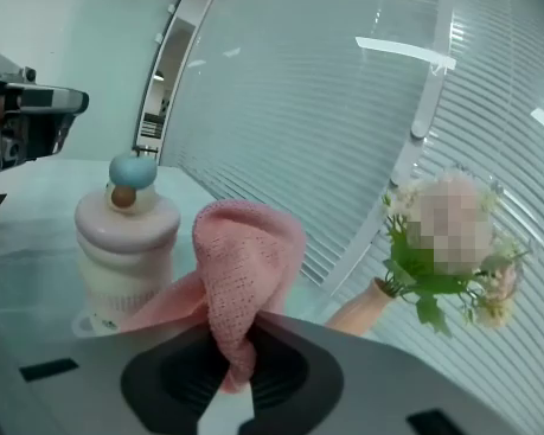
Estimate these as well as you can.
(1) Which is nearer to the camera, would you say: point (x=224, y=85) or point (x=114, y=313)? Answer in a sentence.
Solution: In this photo, of point (x=224, y=85) and point (x=114, y=313), the one closer to the camera is point (x=114, y=313).
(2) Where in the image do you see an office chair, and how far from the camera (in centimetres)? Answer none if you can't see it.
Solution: none
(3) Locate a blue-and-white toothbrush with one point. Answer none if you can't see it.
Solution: none
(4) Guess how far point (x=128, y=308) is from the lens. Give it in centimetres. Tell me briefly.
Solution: The photo places point (x=128, y=308) at a depth of 9.5 centimeters.
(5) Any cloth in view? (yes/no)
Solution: Yes.
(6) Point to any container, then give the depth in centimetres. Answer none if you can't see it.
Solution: (x=125, y=247), 7.0 centimeters
